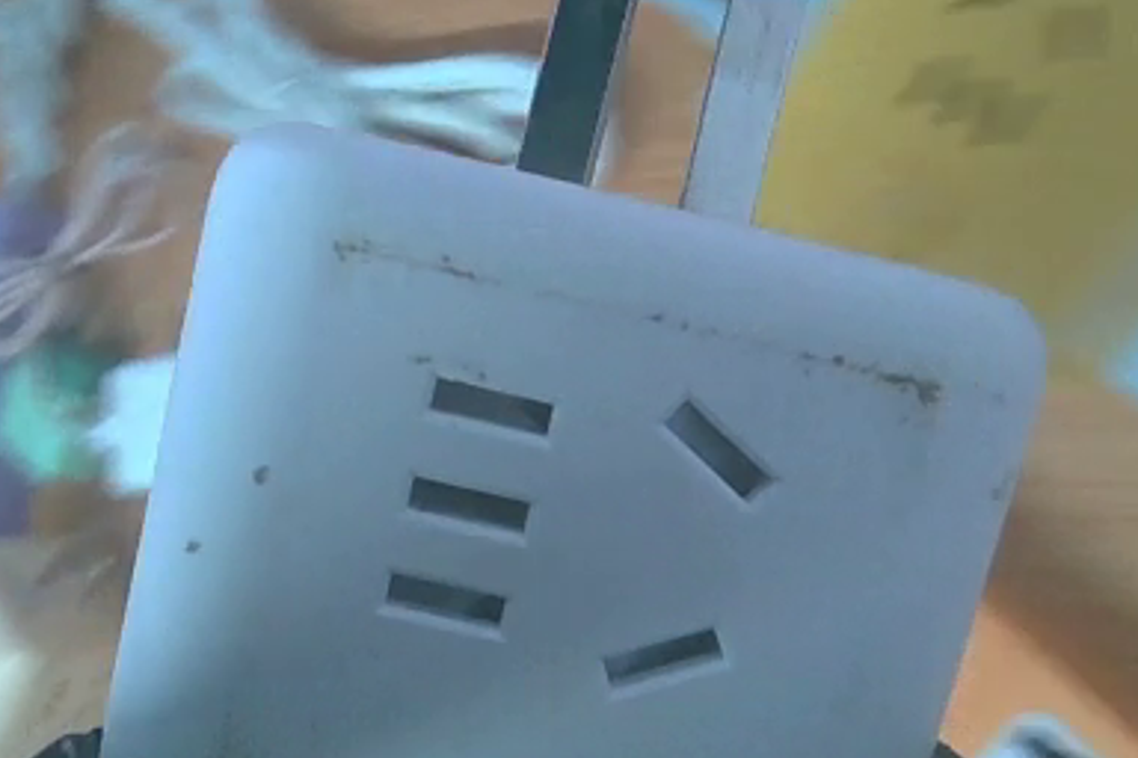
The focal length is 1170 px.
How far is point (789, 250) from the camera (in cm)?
7.4
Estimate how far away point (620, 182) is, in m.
0.303
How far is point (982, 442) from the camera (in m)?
0.073
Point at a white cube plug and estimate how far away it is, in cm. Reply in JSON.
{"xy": [561, 602], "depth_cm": 7.3}
